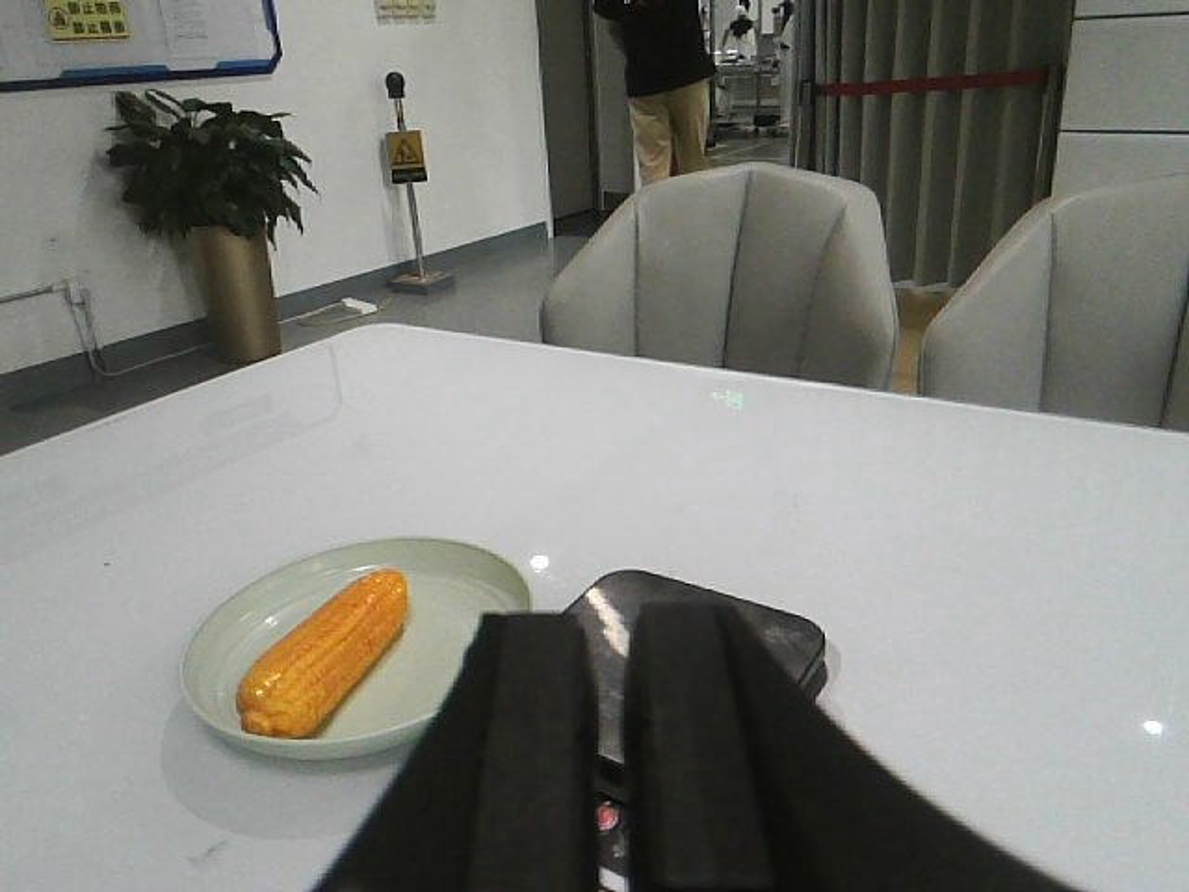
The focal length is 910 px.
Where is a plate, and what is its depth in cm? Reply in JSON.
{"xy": [459, 584], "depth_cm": 59.2}
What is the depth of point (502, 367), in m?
1.047
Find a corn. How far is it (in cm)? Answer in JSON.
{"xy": [303, 677], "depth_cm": 46.5}
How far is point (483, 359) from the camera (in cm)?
107.3
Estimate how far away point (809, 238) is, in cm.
119.6
